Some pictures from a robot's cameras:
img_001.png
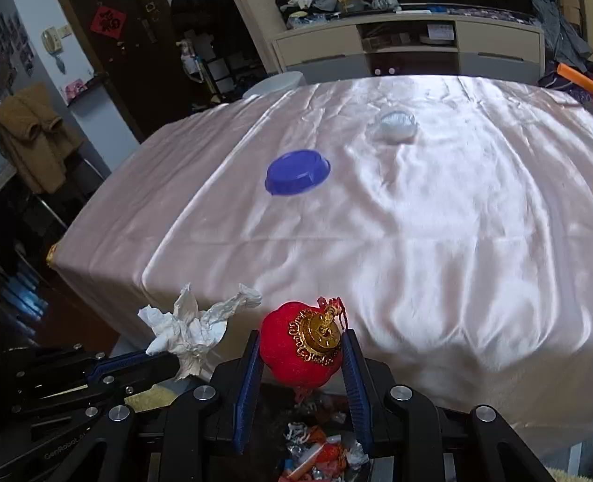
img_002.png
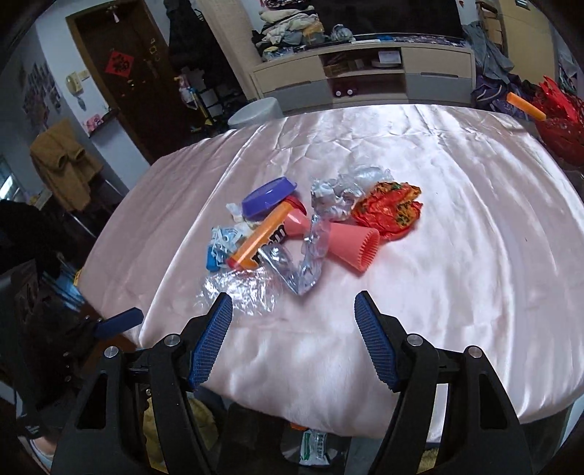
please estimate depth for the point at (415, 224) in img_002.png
20.1 cm
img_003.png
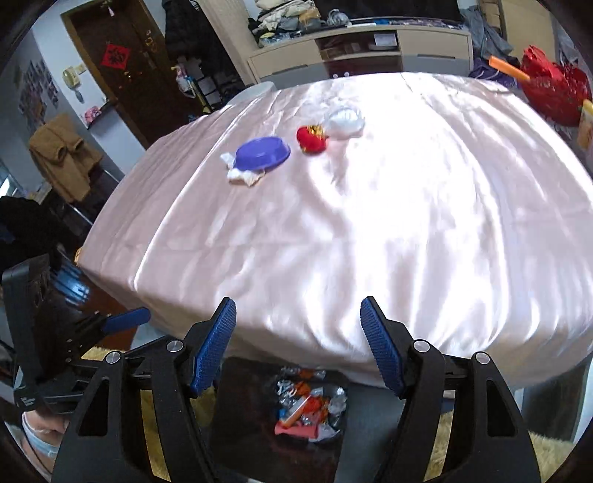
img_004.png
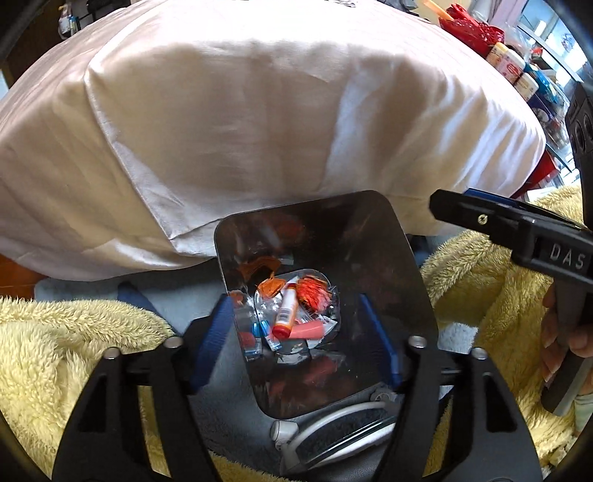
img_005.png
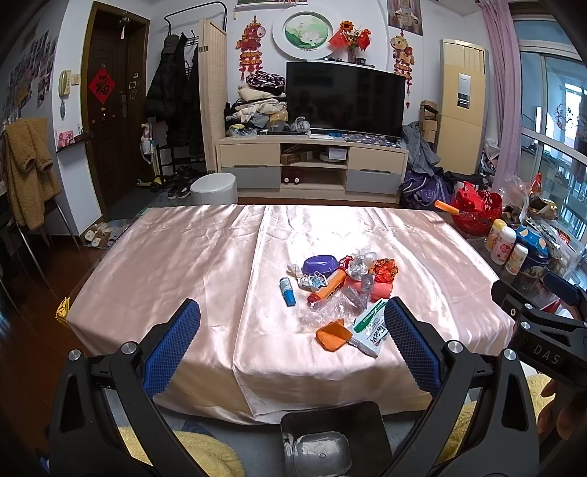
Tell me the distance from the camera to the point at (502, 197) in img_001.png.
20.9 cm
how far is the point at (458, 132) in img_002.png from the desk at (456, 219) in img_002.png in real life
20.7 cm
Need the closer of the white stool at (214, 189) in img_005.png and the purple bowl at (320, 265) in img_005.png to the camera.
The purple bowl
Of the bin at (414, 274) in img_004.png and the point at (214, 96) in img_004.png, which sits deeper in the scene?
The bin at (414, 274) in img_004.png
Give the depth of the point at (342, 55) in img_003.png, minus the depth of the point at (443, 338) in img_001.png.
92.9 cm
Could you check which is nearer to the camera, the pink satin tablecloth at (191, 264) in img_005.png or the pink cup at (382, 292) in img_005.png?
The pink cup
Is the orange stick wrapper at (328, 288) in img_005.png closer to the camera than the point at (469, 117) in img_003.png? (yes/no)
No
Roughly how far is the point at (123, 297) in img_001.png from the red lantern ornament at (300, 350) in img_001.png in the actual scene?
33.0 cm
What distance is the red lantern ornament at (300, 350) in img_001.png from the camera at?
9.9 cm
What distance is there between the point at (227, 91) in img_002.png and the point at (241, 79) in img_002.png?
63.4 cm
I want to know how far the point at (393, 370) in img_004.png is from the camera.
6.4 cm
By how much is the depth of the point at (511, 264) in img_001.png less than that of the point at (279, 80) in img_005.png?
143.2 cm
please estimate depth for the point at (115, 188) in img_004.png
14.3 cm
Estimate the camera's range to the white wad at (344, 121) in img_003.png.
24.1 cm
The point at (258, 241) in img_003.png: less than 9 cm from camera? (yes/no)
No
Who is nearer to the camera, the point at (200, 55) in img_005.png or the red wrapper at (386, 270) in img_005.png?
The red wrapper at (386, 270) in img_005.png
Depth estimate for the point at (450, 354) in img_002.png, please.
6.3 cm
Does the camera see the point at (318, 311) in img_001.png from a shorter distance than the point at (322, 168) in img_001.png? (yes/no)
Yes
